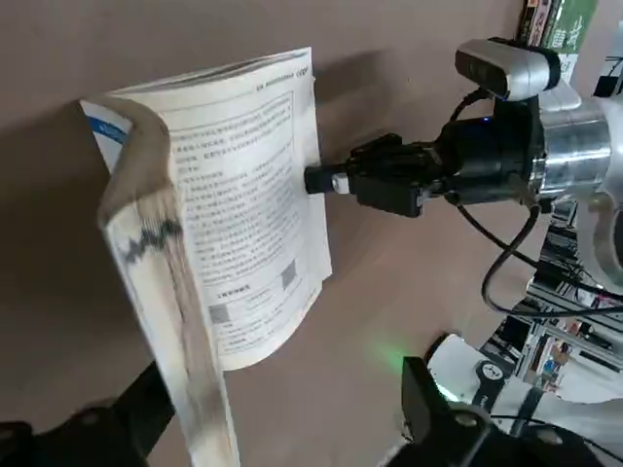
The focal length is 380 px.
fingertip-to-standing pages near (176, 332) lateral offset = left 2.9 cm
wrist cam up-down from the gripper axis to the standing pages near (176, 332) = up 3.0 cm
